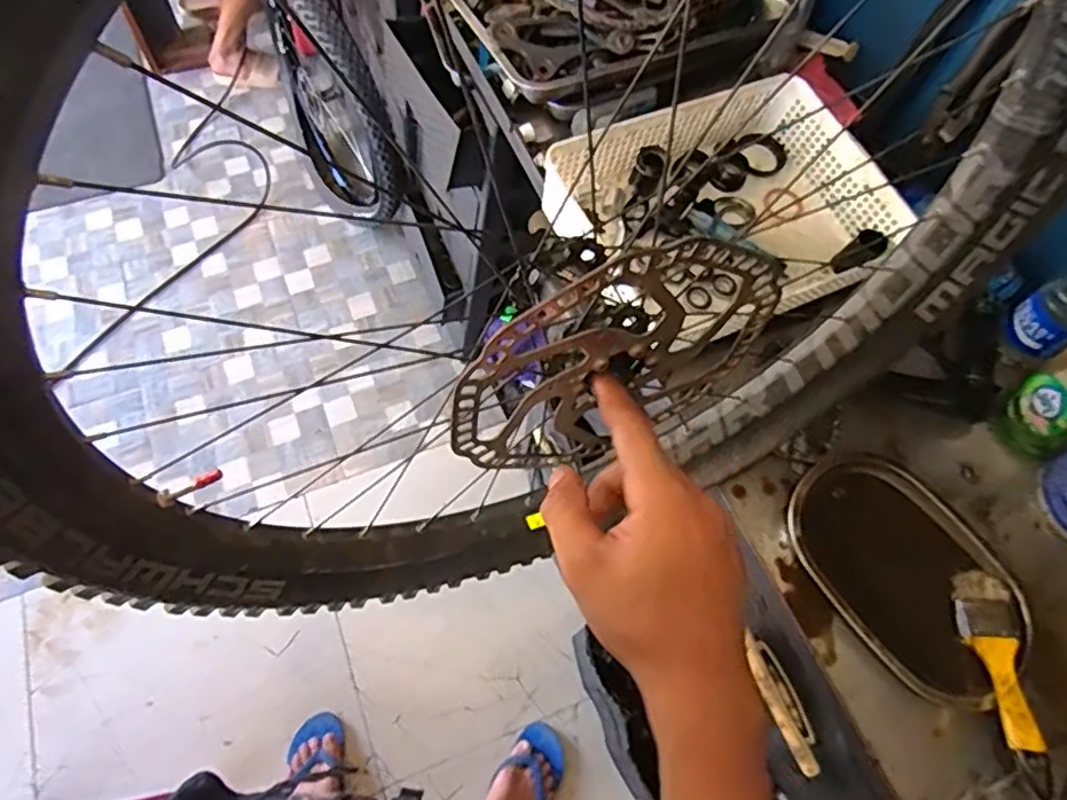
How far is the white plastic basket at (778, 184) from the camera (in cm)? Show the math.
Edge pixels: (555, 234), (860, 143)
Actual size ≈ 34.4 cm
Apparent size = sqrt((860 - 555)^2 + (234 - 143)^2) = 318 px
Focal length ≈ 670 px
Depth = focal length * actual size / apparent size = 670 * 34.4 / 318 = 72.5 cm
